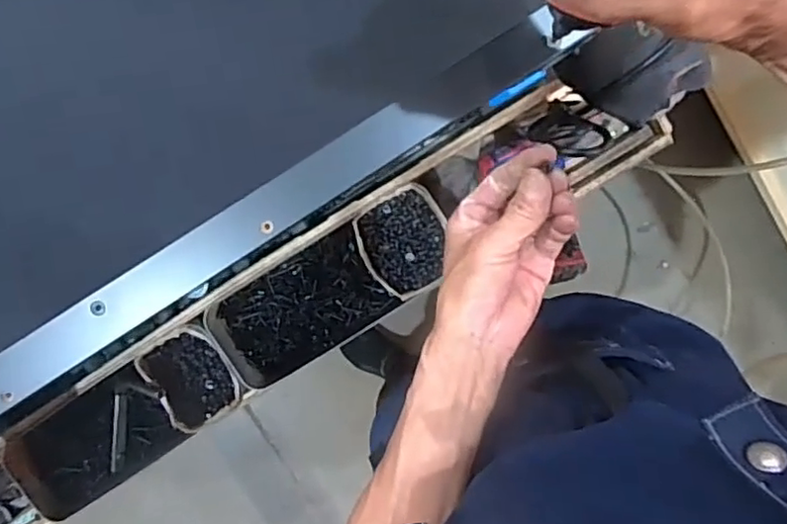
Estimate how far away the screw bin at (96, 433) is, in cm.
80.6
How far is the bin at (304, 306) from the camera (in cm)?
79.8
